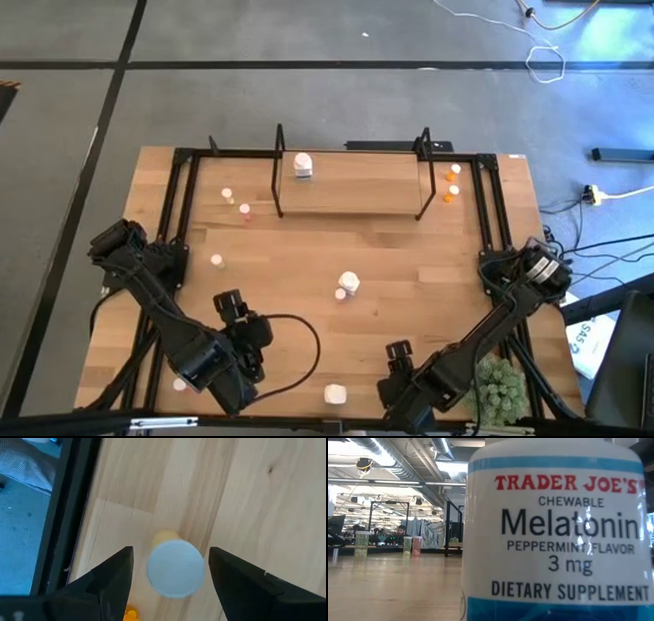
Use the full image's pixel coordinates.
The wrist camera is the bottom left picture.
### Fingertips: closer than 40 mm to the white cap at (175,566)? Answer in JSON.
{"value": true}

